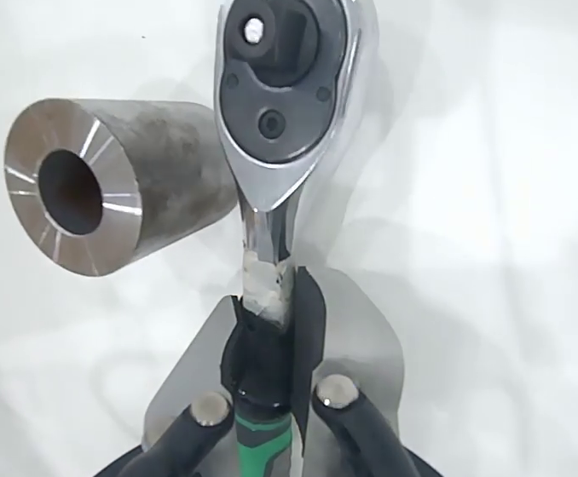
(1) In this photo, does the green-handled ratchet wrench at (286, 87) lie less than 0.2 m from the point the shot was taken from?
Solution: Yes.
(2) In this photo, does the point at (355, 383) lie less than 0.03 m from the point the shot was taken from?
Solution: No.
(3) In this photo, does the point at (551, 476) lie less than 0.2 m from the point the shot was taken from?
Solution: Yes.
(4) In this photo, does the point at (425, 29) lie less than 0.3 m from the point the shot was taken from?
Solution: Yes.
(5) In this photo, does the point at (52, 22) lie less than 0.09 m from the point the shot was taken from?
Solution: No.
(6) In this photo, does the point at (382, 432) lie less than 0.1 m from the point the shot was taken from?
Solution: Yes.
